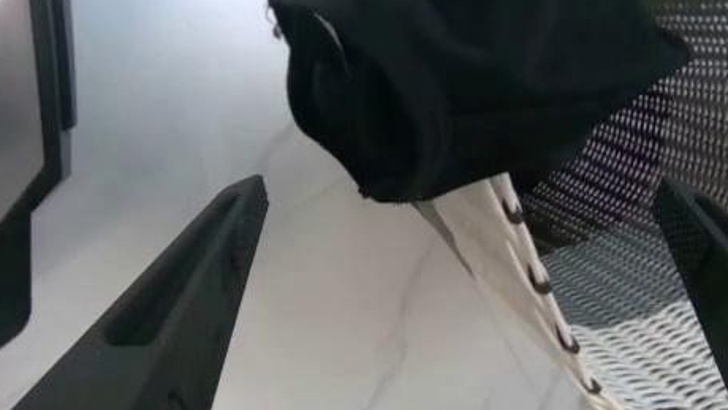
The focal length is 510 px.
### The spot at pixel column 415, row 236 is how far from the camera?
0.785 m

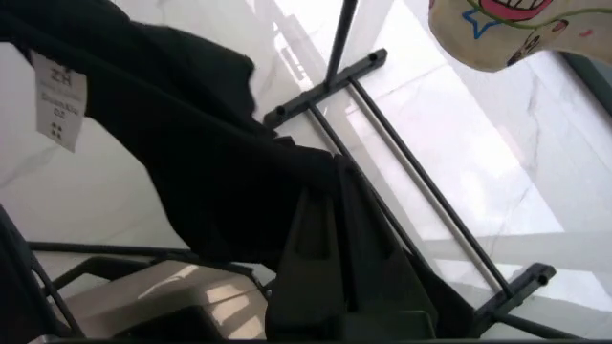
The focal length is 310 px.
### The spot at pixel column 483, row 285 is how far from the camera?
0.799 m

